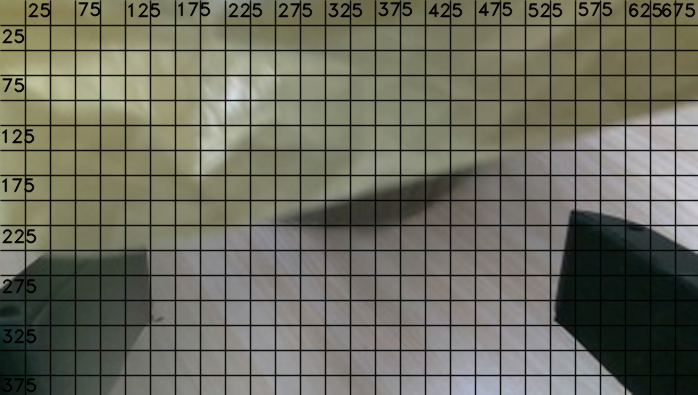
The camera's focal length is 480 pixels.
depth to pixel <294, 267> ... 20 cm
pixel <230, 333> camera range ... 19 cm
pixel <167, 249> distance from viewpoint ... 21 cm
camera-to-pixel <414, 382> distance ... 18 cm
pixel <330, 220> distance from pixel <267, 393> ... 8 cm
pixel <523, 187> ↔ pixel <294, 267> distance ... 11 cm
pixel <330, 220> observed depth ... 21 cm
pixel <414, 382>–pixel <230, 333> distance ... 7 cm
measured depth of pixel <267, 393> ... 18 cm
